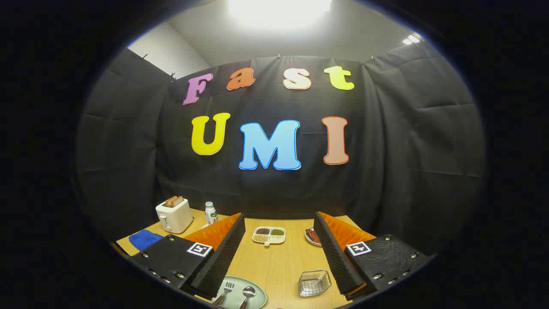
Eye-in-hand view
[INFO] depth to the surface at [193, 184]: 82.1 centimeters
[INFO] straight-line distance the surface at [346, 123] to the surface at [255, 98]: 58.8 centimeters
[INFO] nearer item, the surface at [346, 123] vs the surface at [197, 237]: The surface at [197, 237]
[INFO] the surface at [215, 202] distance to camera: 81.5 centimeters
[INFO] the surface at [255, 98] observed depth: 80.0 centimeters
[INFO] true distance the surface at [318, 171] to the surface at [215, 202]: 67.8 centimeters
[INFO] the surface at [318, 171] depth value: 75.9 centimeters
